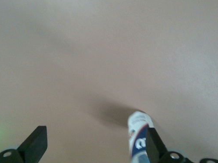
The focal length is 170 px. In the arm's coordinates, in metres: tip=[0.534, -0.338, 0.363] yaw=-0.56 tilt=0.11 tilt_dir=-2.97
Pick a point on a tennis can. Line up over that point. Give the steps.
Tennis can: pixel (139, 141)
Spot straight below the gripper: (113, 74)
Error right in the image ≈ 0.064 m
Error up in the image ≈ -0.127 m
Image right, in the arm's axes = (cos(yaw), sin(yaw)) = (cos(-0.56), sin(-0.56)) = (0.847, -0.531)
Image up, in the arm's axes = (-sin(yaw), cos(yaw)) = (0.531, 0.847)
Move = error right × image right + error up × image up = 0.064 × (0.847, -0.531) + (-0.127) × (0.531, 0.847) = (-0.013, -0.142) m
New position = tip + move = (0.534, -0.338) + (-0.013, -0.142) = (0.521, -0.480) m
Distance to move = √((-0.013)² + (-0.142)²) = 0.143 m
Already lined up (within 0.02 m)? 0.143 ≥ 0.02, so no
